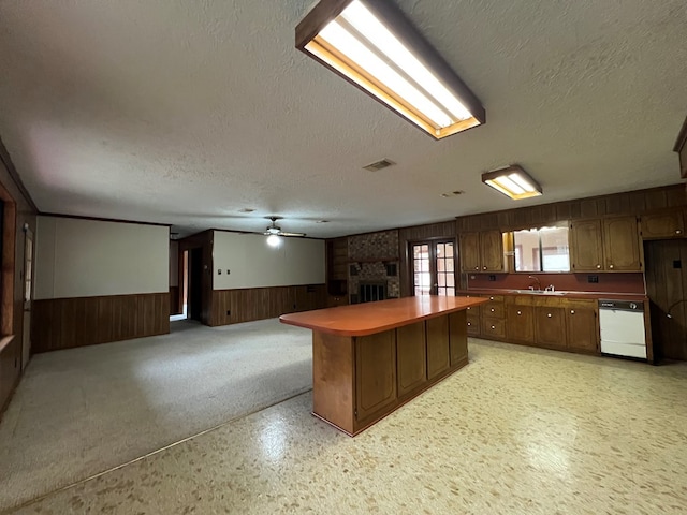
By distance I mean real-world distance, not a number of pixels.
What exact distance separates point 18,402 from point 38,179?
234 centimetres

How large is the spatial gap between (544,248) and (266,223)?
17.6 ft

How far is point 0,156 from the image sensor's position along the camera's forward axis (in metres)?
2.42

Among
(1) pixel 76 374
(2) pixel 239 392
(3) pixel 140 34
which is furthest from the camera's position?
(1) pixel 76 374

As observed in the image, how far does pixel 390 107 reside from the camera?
1.56 meters

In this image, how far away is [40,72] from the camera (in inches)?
59.1

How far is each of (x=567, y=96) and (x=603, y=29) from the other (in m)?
0.54

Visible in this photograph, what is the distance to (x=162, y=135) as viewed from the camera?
2219 millimetres

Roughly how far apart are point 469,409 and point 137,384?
143 inches

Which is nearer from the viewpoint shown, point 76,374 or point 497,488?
point 497,488

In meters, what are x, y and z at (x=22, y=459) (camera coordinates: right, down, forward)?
(-2.27, 1.43, 2.06)

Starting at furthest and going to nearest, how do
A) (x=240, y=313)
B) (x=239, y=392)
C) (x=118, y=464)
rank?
(x=240, y=313)
(x=239, y=392)
(x=118, y=464)

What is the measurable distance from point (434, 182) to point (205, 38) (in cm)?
281

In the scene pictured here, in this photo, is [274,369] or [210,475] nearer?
[210,475]

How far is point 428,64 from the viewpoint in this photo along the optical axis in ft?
4.44

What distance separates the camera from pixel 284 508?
1608mm

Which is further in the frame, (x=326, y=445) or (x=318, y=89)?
(x=326, y=445)

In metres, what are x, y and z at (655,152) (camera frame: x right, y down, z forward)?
(2.90, -0.97, 2.71)

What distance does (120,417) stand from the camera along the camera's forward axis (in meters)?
2.62

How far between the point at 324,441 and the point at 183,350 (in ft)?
12.1

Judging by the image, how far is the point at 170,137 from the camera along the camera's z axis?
2.26m

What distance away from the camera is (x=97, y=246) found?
5438 mm

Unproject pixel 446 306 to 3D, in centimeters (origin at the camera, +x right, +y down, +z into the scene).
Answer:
(119, 57, 338)
